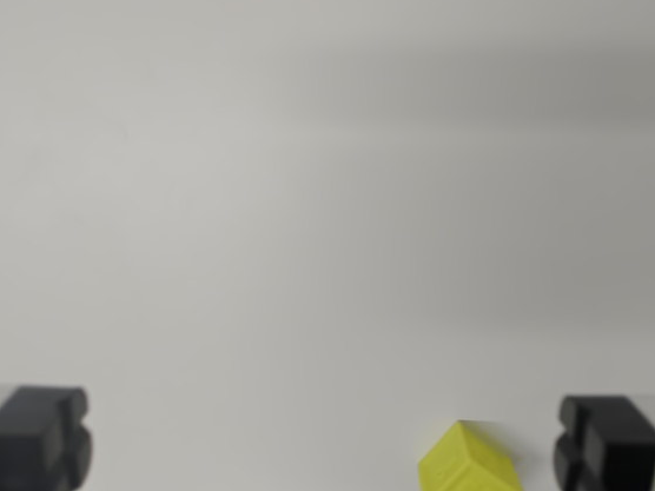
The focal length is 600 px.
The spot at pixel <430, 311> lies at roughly 46.6 cm from the camera.
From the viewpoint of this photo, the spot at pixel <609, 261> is 44.9 cm away.
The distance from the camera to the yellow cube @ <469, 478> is 43.9 cm.
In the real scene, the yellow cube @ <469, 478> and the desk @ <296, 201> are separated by 24.1 cm, point to point.
